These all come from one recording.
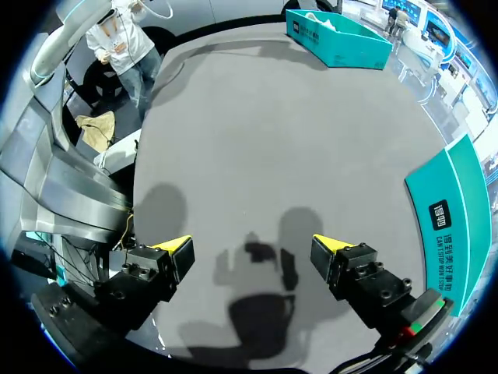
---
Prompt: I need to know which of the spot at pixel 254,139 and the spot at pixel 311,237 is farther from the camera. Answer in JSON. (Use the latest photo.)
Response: {"answer": "spot at pixel 254,139"}

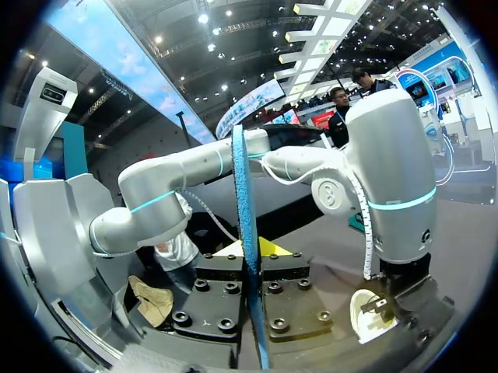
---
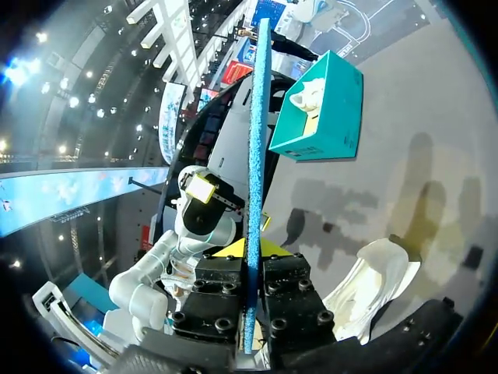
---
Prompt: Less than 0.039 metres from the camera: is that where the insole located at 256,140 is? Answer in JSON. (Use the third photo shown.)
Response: {"answer": false}

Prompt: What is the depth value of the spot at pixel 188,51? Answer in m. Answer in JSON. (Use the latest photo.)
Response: {"answer_m": 5.087}

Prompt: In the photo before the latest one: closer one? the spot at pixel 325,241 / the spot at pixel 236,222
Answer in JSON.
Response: {"answer": "spot at pixel 325,241"}

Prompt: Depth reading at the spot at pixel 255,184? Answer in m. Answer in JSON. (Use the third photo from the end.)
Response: {"answer_m": 0.295}

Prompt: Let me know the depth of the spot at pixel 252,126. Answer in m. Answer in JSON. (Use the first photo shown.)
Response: {"answer_m": 0.343}

